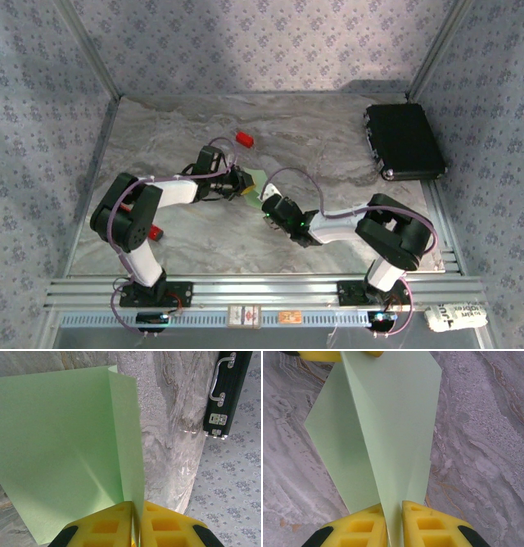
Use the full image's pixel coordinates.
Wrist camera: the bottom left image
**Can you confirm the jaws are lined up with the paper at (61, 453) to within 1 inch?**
no

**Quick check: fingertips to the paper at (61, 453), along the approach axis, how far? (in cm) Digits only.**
2.3

